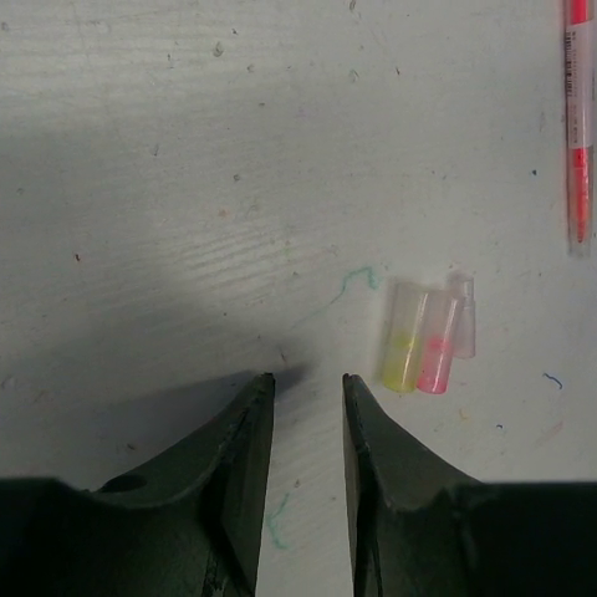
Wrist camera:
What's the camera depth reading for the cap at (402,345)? About 7.2 in
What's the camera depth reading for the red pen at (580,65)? About 7.6 in
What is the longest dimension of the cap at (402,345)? About 1.7 in
